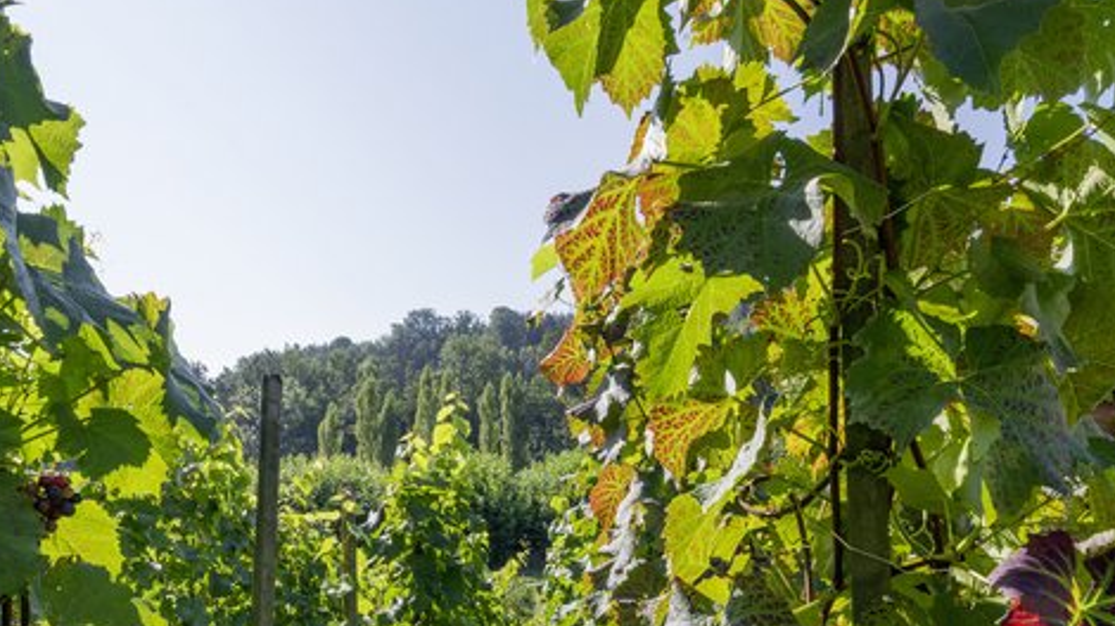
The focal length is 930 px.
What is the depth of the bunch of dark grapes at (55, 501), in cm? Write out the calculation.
Endpoints: (41, 474), (66, 518)
Real size ≈ 6.6 cm
Apparent size = √((66 − 41)² + (518 − 474)²) = 51 px
Distance = focal length × real size ÷ apparent size = 930 × 6.6 ÷ 51 = 120.4 cm
